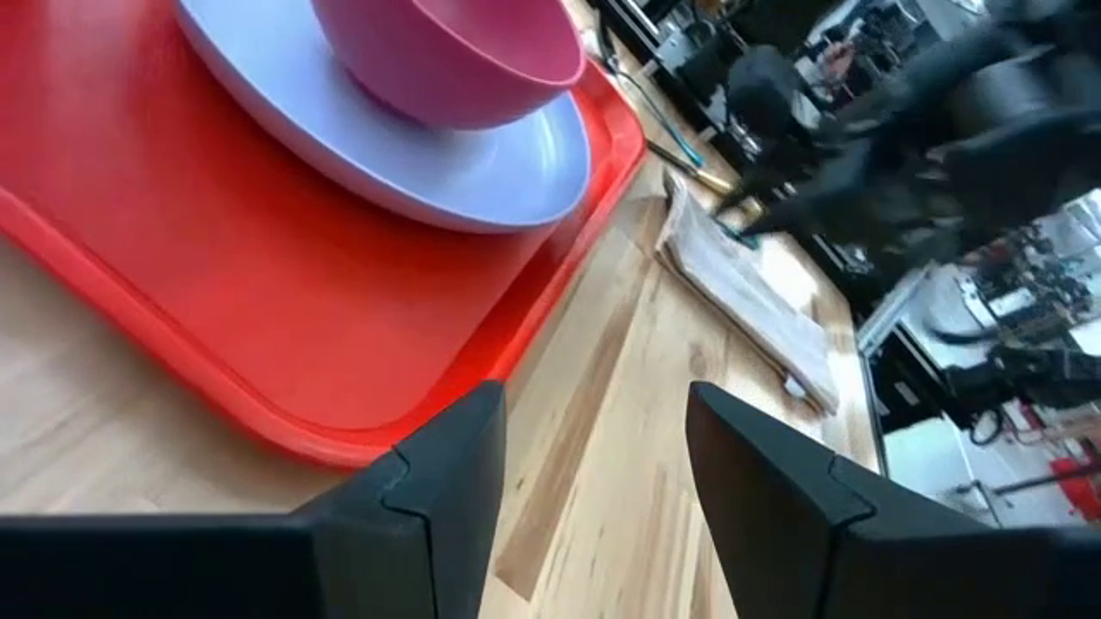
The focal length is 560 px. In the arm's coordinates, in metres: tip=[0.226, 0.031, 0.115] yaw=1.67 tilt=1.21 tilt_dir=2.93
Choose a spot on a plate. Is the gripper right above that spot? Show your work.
Plate: at (494, 179)
Going straight down, the gripper lands at: (350, 575)
Error right in the picture ~ 0.021 m
Error up in the picture ~ 0.220 m
Picture right, in the arm's axes = (cos(yaw), sin(yaw)) = (cos(1.67), sin(1.67)) = (-0.099, 0.995)
Picture up, in the arm's axes = (-sin(yaw), cos(yaw)) = (-0.995, -0.099)
Move = error right * picture right + error up * picture up = 0.021 * (-0.099, 0.995) + 0.220 * (-0.995, -0.099) = (-0.221, -0.001) m
Goal = tip + move = (0.226, 0.031) + (-0.221, -0.001) = (0.005, 0.030) m
Length of the move = sqrt((-0.221)**2 + (-0.001)**2) = 0.221 m
Lined up (within 0.02 m)? 0.221 >= 0.02, so no
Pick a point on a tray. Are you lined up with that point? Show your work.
Tray: at (334, 315)
Going straight down, the gripper lands at: (350, 575)
Error right in the picture ~ -0.034 m
Error up in the picture ~ 0.089 m
Picture right, in the arm's axes = (cos(yaw), sin(yaw)) = (cos(1.67), sin(1.67)) = (-0.099, 0.995)
Picture up, in the arm's axes = (-sin(yaw), cos(yaw)) = (-0.995, -0.099)
Move = error right * picture right + error up * picture up = -0.034 * (-0.099, 0.995) + 0.089 * (-0.995, -0.099) = (-0.085, -0.043) m
Goal = tip + move = (0.226, 0.031) + (-0.085, -0.043) = (0.141, -0.012) m
Length of the move = sqrt((-0.085)**2 + (-0.043)**2) = 0.095 m
Lined up (within 0.02 m)? 0.095 >= 0.02, so no
